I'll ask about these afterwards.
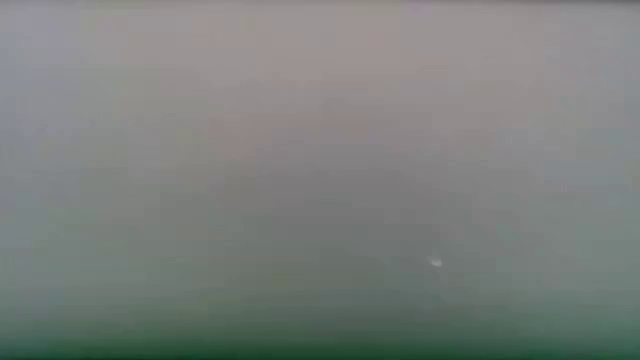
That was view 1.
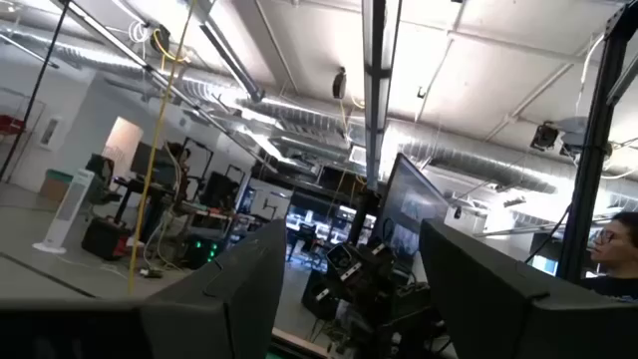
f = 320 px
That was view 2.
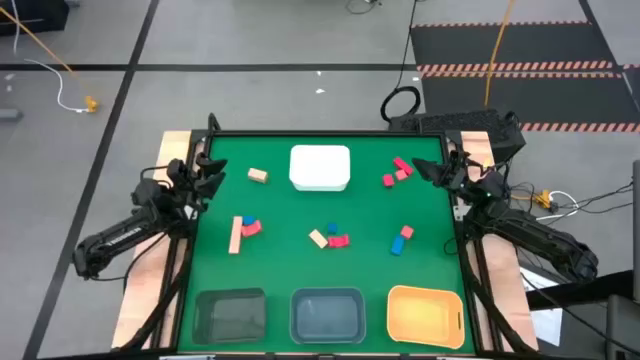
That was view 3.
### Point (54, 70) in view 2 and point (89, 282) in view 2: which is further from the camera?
point (54, 70) in view 2

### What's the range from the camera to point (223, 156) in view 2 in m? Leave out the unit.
5.49

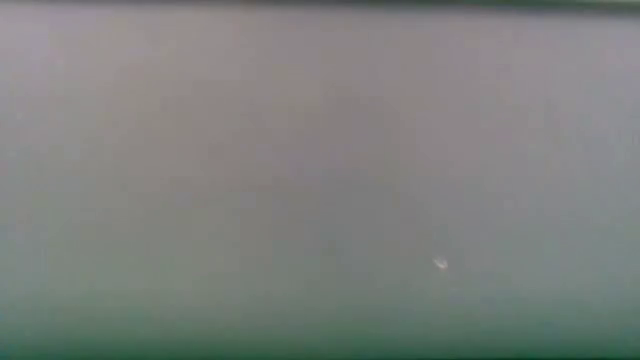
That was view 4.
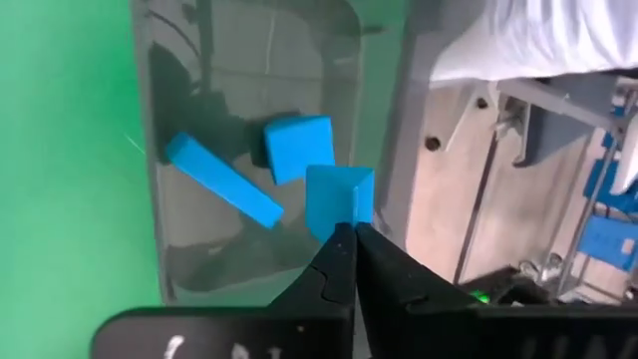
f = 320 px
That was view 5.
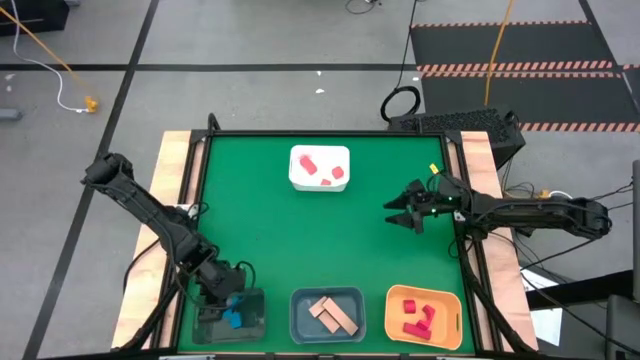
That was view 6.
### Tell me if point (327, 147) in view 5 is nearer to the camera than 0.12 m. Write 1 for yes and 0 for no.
0

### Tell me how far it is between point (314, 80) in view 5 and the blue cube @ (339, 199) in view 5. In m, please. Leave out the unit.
0.11

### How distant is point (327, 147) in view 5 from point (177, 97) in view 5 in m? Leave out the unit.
0.08

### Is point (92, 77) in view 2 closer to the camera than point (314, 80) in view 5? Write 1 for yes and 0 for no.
0

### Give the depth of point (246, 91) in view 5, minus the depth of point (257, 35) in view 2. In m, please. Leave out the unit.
-3.36

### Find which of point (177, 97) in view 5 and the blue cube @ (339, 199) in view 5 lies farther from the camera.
point (177, 97) in view 5

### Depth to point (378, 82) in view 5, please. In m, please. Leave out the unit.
0.22

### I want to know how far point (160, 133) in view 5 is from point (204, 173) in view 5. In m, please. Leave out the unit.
0.03

